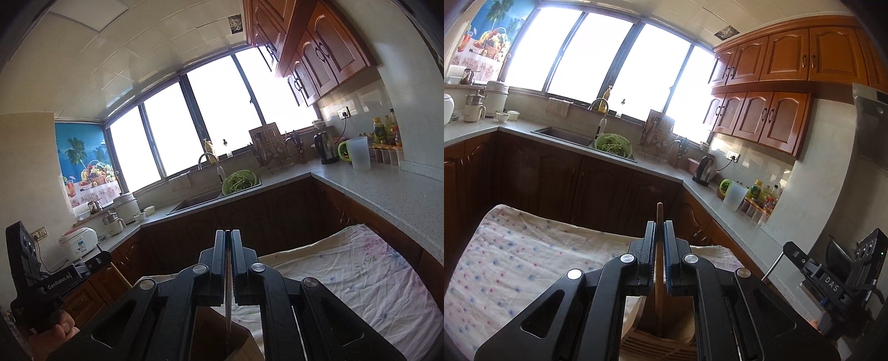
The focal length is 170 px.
Is the point at (118, 229) farther from the camera than the kettle at (327, 149), or is it the other way around? Answer in a sentence.
Of the point at (118, 229) and the kettle at (327, 149), the one with the larger depth is the point at (118, 229).

Is the point at (119, 229) in front of the point at (163, 195), as seen from the camera? Yes or no?
Yes

Which sits closer to the camera, the point at (114, 214) or the point at (328, 137), in this frame? Answer in a sentence.
Comparing the point at (114, 214) with the point at (328, 137), the nearer to the camera is the point at (328, 137).

